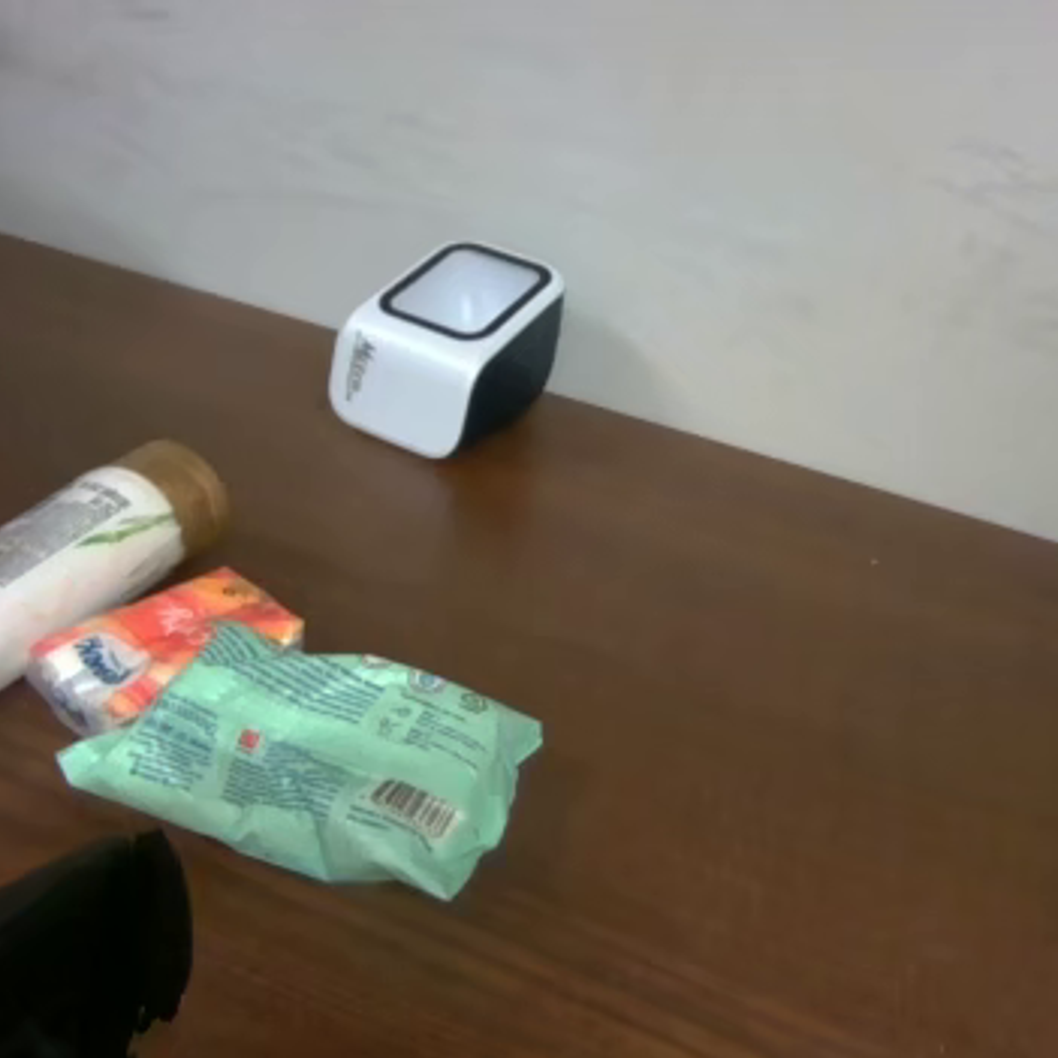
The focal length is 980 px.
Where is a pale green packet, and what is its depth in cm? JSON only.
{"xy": [327, 758], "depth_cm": 29.0}
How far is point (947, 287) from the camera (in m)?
0.551
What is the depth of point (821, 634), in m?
0.458
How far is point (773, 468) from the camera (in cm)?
61.3
